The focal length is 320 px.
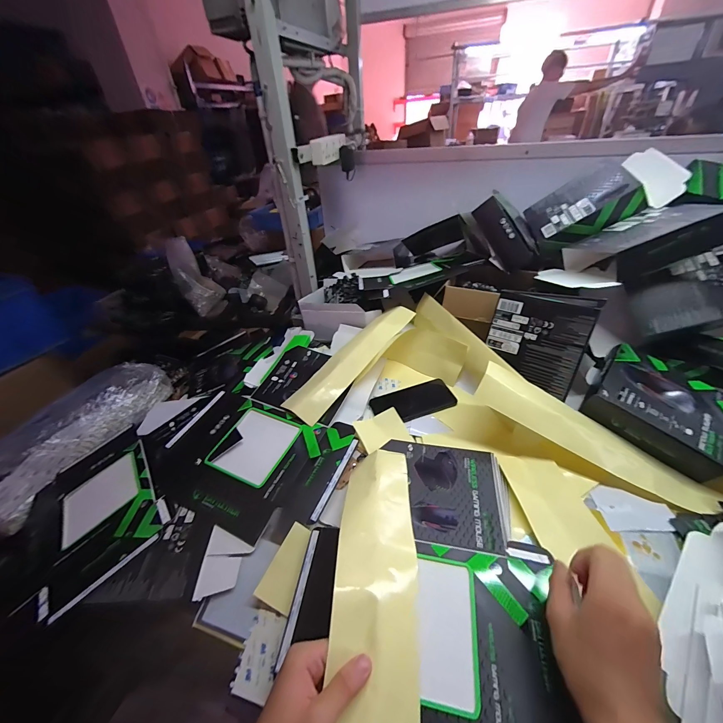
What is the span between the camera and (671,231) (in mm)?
488

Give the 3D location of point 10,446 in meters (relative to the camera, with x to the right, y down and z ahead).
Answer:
(-0.665, 0.162, 0.601)

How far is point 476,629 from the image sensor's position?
33.2 cm

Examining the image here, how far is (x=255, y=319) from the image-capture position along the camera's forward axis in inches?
38.50

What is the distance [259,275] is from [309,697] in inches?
38.73

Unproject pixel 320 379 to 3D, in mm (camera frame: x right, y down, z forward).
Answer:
(-81, 36, 637)

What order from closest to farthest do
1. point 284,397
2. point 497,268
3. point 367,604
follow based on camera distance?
point 367,604
point 284,397
point 497,268

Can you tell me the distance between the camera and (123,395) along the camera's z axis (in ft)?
2.299

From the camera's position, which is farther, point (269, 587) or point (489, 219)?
point (489, 219)

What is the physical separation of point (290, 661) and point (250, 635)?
0.125m

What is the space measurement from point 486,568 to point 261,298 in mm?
901

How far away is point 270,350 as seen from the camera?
31.40 inches

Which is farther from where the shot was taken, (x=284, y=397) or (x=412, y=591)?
(x=284, y=397)

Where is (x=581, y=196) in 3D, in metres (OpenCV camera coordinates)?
(0.473, -0.355, 0.683)

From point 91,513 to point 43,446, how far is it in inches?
7.53

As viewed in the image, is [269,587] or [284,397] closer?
[269,587]

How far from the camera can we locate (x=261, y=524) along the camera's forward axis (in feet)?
1.490

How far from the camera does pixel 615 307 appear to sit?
613 mm

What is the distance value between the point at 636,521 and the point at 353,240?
1016 millimetres

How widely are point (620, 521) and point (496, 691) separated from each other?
290 millimetres

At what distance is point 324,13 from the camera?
2.937 feet

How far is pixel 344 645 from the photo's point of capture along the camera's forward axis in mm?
302

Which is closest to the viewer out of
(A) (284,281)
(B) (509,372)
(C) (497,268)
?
(B) (509,372)
